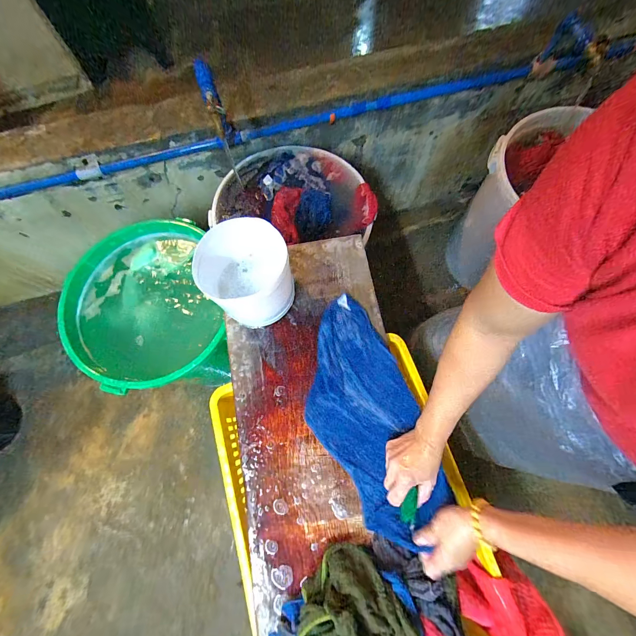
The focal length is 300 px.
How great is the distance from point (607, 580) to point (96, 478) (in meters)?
1.40

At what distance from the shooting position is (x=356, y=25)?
5.876ft

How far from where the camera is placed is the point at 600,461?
444 millimetres

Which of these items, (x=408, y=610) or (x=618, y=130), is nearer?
(x=618, y=130)

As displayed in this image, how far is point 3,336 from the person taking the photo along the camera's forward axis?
128.3cm

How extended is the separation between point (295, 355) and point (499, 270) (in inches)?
16.07

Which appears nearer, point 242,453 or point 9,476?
point 242,453

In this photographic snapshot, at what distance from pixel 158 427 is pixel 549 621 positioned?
1.19m

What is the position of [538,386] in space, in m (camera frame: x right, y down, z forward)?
(0.355, 0.110, 0.488)

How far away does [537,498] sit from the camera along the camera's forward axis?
34.65 inches

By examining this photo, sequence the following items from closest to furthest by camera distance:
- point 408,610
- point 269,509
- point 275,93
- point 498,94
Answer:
point 408,610
point 269,509
point 275,93
point 498,94

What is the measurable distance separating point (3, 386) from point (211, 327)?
104.6 cm

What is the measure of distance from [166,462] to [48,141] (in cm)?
105.6

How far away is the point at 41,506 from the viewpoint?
3.390 ft

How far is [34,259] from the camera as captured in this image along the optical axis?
3.568 ft

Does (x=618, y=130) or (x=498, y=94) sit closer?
(x=618, y=130)

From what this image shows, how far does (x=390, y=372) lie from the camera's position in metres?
0.60

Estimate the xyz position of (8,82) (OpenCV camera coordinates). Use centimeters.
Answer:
(-151.2, -115.1, 148.6)

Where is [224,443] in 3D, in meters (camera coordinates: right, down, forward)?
(-0.185, 0.248, 0.601)

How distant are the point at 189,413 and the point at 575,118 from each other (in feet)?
5.18

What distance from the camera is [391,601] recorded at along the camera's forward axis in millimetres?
429

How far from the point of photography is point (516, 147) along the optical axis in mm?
904

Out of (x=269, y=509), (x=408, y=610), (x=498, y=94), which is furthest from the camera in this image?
(x=498, y=94)
